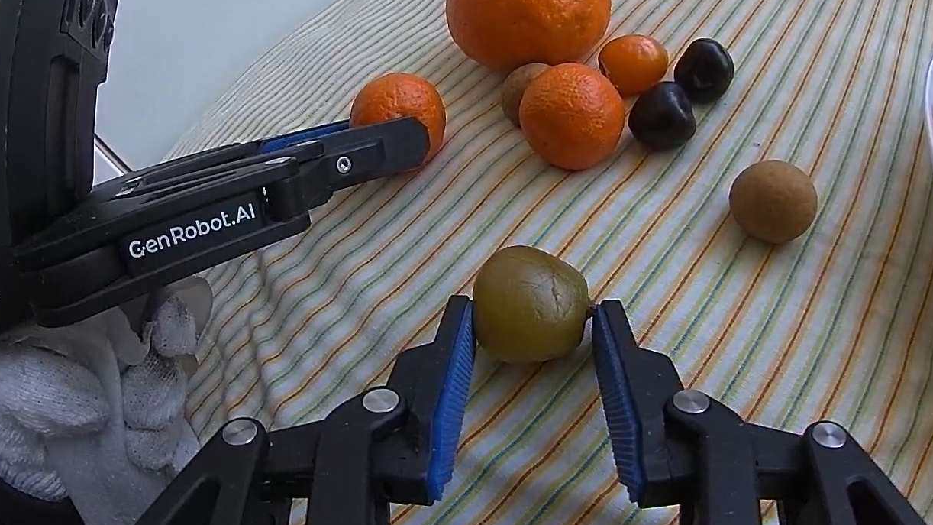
Judging by the image, how wide do you think the greenish-brown fruit seen at (531, 315) is? A rough figure will do.
Answer:
3 cm
Where along the depth axis is the greenish-brown fruit seen at (531, 315), counting from the camera? A rough figure will do.
Answer:
11 cm
Could you estimate how far the big orange seen at (528, 1) is from the camera? A rough figure will do.
Answer:
17 cm
Between the big orange seen at (528, 1) and the greenish-brown fruit seen at (531, 315), what's the distance? A rough figure will do.
Answer:
12 cm
